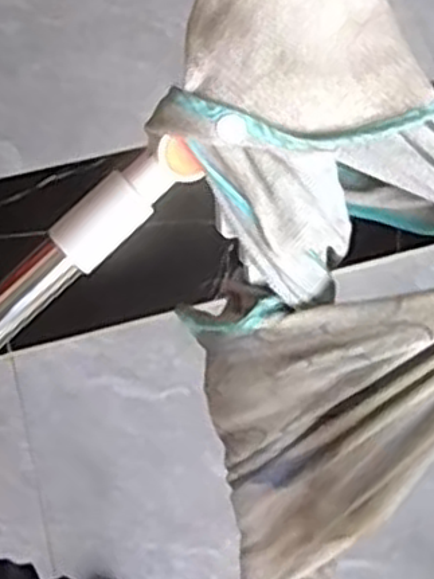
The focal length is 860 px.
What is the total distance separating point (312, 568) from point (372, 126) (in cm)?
23.5

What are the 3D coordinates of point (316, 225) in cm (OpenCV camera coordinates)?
(4.4, -2.9, 38.9)

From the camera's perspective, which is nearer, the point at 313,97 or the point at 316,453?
the point at 313,97

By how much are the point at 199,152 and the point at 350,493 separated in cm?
19.0

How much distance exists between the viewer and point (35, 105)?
1450 millimetres

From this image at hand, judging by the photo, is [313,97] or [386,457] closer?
[313,97]

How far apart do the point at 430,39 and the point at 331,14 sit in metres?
1.317

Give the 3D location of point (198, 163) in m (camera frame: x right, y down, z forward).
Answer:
(-0.008, -0.056, 0.382)

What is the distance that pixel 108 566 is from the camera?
1271mm

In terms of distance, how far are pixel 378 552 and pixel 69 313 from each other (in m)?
0.584

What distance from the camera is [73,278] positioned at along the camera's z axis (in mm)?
393

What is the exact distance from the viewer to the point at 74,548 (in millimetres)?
1269

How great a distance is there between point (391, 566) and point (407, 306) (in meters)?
1.078

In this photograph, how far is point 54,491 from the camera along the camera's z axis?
130.4 centimetres

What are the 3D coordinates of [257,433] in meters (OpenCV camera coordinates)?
(0.019, 0.068, 0.444)

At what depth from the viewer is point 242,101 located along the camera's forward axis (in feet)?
1.199

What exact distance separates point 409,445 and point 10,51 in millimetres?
1223

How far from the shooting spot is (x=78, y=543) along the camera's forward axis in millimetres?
1272

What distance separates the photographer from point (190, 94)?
1.198 ft

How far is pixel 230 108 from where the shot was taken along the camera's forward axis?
1.192 ft
